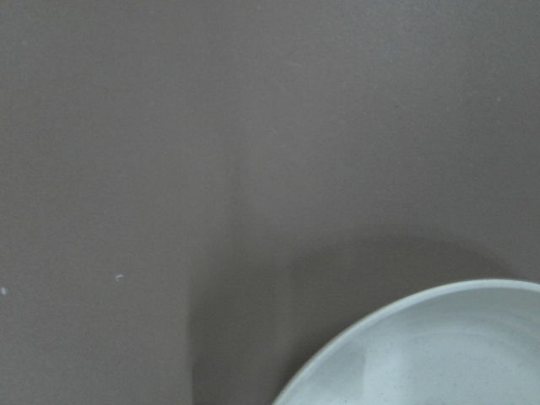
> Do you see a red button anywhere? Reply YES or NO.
NO
